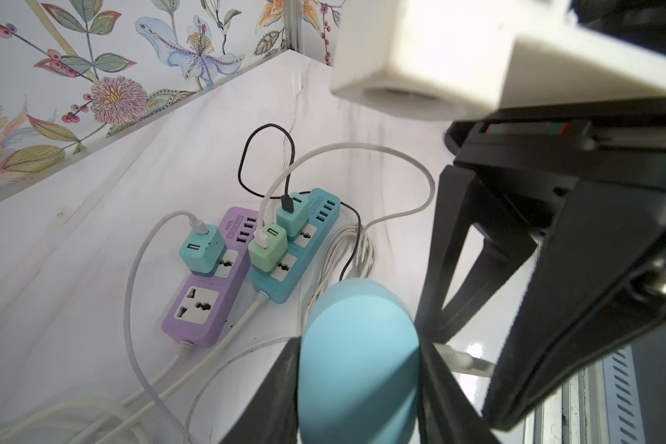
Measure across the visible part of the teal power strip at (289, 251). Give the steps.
True span ≈ 15.7 cm
Edges: (264, 291), (328, 193)
Span in pixels = √((328 − 264)² + (291 − 193)²) = 117 px
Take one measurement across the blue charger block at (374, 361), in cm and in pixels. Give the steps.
True span ≈ 3.6 cm
Edges: (299, 361), (419, 361)
Span in pixels = 419 − 299 = 120 px
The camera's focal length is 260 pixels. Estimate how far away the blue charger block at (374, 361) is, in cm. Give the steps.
Distance from the camera = focal length × true span / span in pixels = 260 × 3.6 / 120 = 7.8 cm
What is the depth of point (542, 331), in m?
0.073
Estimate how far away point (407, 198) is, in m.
0.454
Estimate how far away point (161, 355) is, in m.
0.273
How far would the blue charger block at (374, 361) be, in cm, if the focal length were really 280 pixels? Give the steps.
Distance from the camera = focal length × true span / span in pixels = 280 × 3.6 / 120 = 8.4 cm
